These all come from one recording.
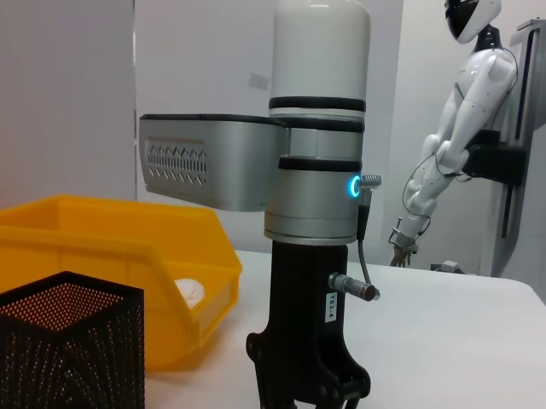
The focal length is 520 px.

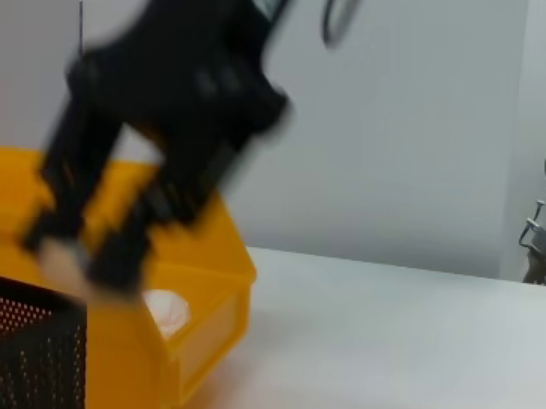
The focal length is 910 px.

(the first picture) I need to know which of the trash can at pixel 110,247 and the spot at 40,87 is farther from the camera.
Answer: The spot at 40,87
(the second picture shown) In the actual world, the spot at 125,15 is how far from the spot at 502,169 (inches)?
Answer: 14.7 inches
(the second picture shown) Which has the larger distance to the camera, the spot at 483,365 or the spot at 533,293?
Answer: The spot at 533,293
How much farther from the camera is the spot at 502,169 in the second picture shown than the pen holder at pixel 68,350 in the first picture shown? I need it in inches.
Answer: 20.6 inches
